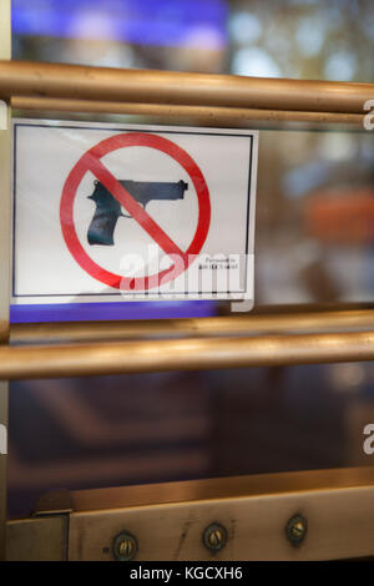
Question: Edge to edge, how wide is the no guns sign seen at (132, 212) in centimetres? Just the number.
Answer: 21.2

